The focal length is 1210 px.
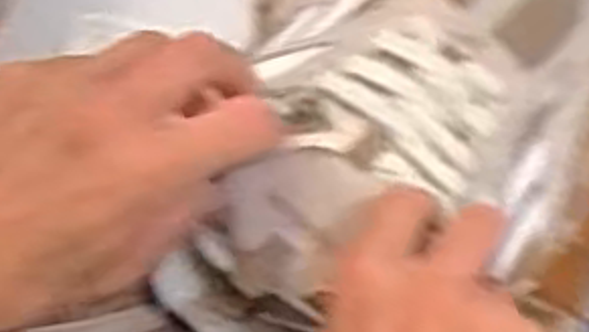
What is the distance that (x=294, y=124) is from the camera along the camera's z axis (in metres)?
0.46

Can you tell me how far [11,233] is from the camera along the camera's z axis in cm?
38.1

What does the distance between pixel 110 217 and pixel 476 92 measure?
5.96 inches

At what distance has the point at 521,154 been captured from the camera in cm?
47.1

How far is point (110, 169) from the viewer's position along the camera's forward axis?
1.268ft

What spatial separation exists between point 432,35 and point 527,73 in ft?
0.13

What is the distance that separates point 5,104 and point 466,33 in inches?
6.76

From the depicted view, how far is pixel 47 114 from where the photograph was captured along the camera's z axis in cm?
39.5

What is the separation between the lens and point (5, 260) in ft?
1.25

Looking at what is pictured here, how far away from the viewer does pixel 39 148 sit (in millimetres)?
389

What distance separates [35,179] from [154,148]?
0.124 ft

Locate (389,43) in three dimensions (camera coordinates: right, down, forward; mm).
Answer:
(37, -48, 469)

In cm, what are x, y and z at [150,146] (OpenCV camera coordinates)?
(-4.6, -0.6, 39.4)

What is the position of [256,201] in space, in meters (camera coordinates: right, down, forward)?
(-0.014, 0.013, 0.456)

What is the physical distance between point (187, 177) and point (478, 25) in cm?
13.1

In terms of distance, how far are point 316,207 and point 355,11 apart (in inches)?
3.49

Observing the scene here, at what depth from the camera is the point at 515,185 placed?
0.47 meters

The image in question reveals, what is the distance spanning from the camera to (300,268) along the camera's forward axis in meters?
0.44
